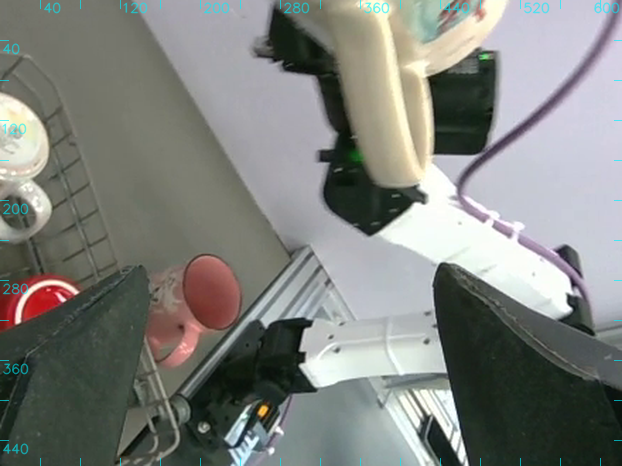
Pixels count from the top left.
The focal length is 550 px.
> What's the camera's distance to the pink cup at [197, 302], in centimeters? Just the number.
61.9
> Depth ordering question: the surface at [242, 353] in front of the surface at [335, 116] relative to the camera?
Nope
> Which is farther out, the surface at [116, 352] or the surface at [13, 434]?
surface at [116, 352]
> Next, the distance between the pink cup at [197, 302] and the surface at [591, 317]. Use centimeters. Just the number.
39.1
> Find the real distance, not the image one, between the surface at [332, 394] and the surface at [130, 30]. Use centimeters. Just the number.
65.5
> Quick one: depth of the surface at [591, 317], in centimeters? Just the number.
48.2
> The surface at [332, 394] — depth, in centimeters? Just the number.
91.0
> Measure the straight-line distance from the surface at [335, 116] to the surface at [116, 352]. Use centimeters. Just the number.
29.3
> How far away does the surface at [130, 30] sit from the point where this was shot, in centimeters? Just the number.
81.1
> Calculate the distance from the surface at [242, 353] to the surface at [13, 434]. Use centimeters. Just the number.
70.2
